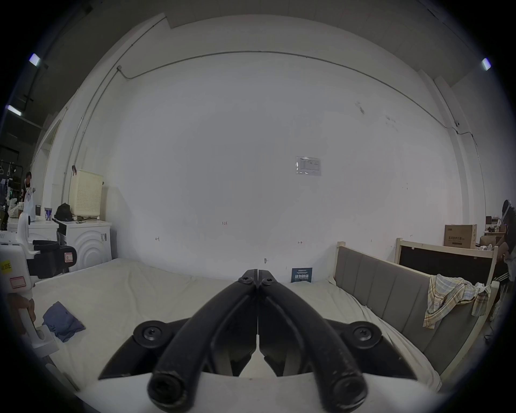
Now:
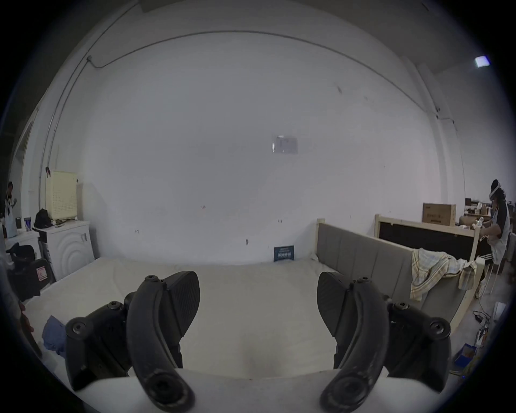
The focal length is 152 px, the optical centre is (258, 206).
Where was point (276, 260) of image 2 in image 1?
[293, 281]
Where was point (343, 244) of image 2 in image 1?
[362, 269]
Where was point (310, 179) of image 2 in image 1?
[332, 201]
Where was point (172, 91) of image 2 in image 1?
[200, 108]
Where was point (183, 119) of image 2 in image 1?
[210, 136]
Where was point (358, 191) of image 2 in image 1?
[381, 214]
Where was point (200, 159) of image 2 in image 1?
[225, 176]
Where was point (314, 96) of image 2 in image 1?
[337, 117]
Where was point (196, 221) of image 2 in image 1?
[217, 236]
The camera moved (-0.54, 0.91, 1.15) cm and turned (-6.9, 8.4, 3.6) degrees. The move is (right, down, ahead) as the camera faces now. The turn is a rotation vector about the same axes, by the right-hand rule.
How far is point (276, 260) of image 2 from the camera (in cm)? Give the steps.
Match in image 1: (293, 281)
Lens distortion: too large to triangulate
Estimated depth ≈ 123.8 cm
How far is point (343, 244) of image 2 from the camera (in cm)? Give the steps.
Match in image 1: (362, 269)
Lens distortion: too large to triangulate
Estimated depth ≈ 83.2 cm
